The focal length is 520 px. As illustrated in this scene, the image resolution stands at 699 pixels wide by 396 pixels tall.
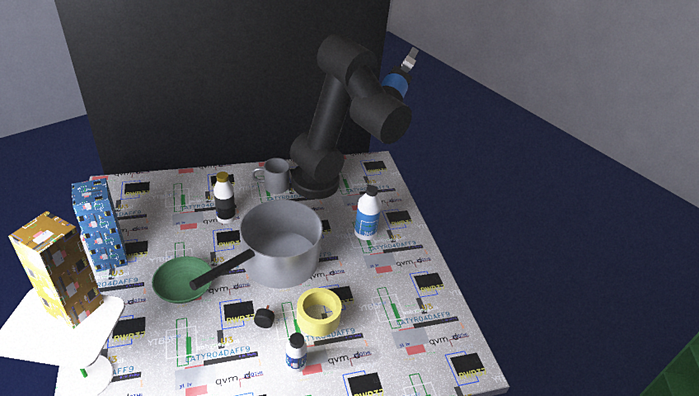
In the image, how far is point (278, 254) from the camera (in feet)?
4.376

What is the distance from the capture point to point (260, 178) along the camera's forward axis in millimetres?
1558

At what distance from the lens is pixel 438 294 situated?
128.8cm

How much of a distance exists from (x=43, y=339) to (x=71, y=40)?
0.902 m

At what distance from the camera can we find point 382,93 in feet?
4.246

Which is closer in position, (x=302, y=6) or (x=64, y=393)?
(x=64, y=393)

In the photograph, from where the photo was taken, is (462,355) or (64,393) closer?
(64,393)

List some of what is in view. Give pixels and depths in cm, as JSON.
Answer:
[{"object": "bowl", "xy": [178, 279], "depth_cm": 124.6}, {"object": "plug", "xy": [264, 318], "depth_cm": 114.2}, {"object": "bottle", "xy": [224, 199], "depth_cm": 134.6}]

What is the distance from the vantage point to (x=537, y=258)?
272.6 cm

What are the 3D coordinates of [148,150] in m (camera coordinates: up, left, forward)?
(0.159, 0.672, 1.729)

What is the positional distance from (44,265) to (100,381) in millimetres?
354

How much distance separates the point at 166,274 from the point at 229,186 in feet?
0.880

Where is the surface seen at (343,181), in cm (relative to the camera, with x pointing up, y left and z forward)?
(5.2, 1.9, 158.5)

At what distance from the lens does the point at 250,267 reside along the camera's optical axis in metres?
1.247

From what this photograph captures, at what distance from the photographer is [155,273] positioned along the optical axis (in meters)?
1.212

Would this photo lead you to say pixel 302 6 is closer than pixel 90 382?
No

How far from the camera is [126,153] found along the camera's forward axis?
171.4 cm

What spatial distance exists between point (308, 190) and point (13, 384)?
57.40 inches
